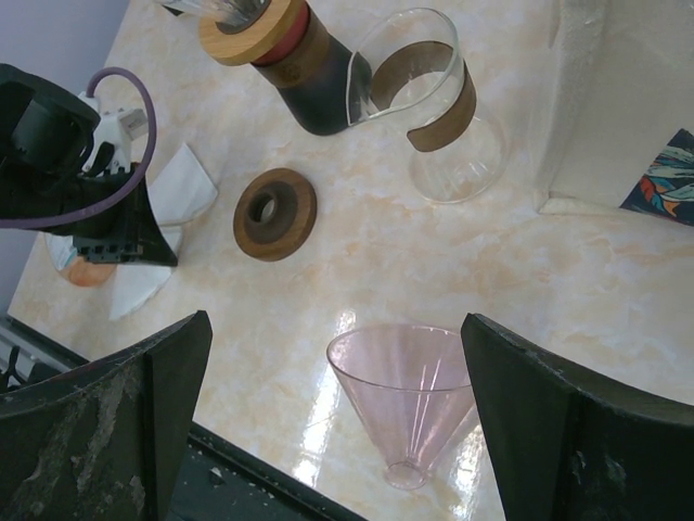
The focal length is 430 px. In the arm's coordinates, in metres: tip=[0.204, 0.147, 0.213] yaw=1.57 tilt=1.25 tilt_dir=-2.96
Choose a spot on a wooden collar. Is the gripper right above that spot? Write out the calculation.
Wooden collar: pixel (293, 54)
Where the gripper would land: (468, 369)
Error right in the image ≈ -0.096 m
Error up in the image ≈ 0.247 m
Image right, in the arm's axes = (cos(yaw), sin(yaw)) = (cos(1.57), sin(1.57)) = (0.001, 1.000)
Image up, in the arm's axes = (-sin(yaw), cos(yaw)) = (-1.000, 0.001)
Move = error right × image right + error up × image up = -0.096 × (0.001, 1.000) + 0.247 × (-1.000, 0.001) = (-0.247, -0.096) m
Target = tip + move = (0.204, 0.147) + (-0.247, -0.096) = (-0.043, 0.051) m
Length of the move = √((-0.247)² + (-0.096)²) = 0.265 m
Lined up (within 0.02 m)? 0.265 ≥ 0.02, so no
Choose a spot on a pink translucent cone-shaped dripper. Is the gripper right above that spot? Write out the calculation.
Pink translucent cone-shaped dripper: pixel (407, 391)
Where the gripper would land: (468, 369)
Error right in the image ≈ -0.048 m
Error up in the image ≈ -0.016 m
Image right, in the arm's axes = (cos(yaw), sin(yaw)) = (cos(1.57), sin(1.57)) = (0.001, 1.000)
Image up, in the arm's axes = (-sin(yaw), cos(yaw)) = (-1.000, 0.001)
Move = error right × image right + error up × image up = -0.048 × (0.001, 1.000) + (-0.016) × (-1.000, 0.001) = (0.016, -0.048) m
Target = tip + move = (0.204, 0.147) + (0.016, -0.048) = (0.220, 0.099) m
Length of the move = √(0.016² + (-0.048)²) = 0.051 m
Lined up (within 0.02 m)? 0.051 ≥ 0.02, so no
